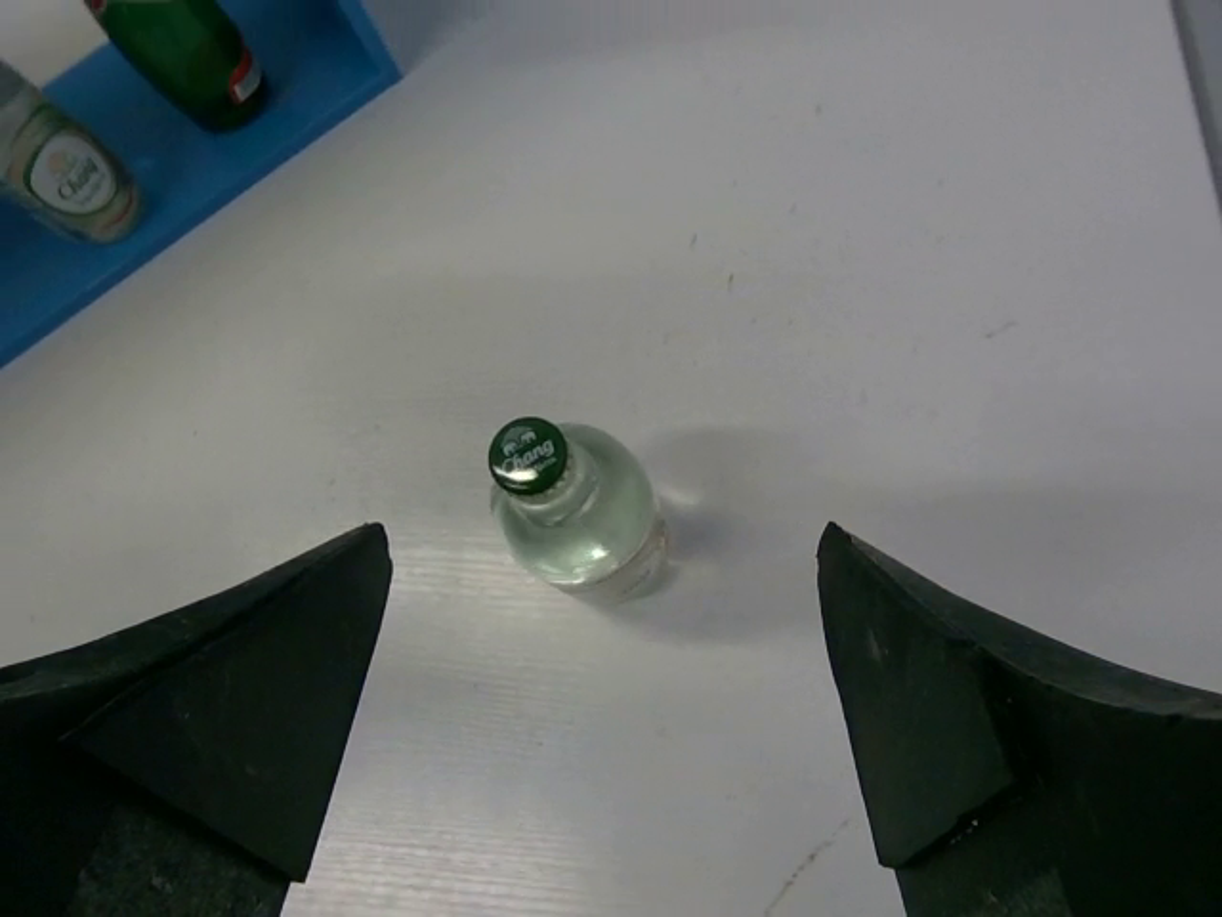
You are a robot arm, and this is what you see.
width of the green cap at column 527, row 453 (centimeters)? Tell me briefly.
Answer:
Edge to edge, the green cap at column 527, row 453 spans 2.6 centimeters.
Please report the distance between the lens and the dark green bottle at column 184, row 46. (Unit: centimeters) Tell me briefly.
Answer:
The dark green bottle at column 184, row 46 lies at roughly 46.0 centimeters from the camera.
